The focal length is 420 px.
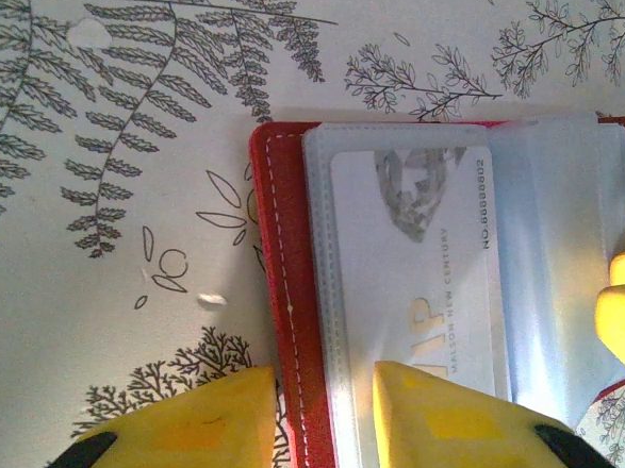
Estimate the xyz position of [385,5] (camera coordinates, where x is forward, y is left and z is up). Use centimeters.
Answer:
(11.2, -2.0, 6.2)

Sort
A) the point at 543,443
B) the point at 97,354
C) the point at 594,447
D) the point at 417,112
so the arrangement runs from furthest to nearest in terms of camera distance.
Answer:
the point at 594,447 > the point at 417,112 > the point at 97,354 > the point at 543,443

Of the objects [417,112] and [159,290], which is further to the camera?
[417,112]

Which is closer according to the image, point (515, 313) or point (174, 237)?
point (174, 237)

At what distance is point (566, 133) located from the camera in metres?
0.134

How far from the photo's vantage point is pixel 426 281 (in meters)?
0.100

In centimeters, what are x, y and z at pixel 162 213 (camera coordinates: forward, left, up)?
(8.5, 3.1, 0.4)

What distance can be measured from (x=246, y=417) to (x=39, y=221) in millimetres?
51

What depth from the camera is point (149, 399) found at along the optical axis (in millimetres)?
84

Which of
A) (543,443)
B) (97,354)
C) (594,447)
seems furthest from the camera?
(594,447)

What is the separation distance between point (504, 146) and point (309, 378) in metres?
0.088

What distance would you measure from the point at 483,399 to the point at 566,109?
0.412ft

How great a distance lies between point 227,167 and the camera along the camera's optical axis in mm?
92

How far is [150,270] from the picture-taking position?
0.084 meters

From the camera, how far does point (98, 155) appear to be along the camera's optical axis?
80mm

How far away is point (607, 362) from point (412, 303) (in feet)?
0.323

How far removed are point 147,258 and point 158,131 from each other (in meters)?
0.026

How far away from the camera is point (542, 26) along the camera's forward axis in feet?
0.472

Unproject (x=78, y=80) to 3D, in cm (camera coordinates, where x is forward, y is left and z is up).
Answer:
(7.8, 4.5, 2.9)

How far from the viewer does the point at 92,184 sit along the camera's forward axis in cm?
7.9

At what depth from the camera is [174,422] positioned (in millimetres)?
71

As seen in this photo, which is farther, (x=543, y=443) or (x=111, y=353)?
(x=111, y=353)

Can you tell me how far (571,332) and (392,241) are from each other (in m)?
0.082
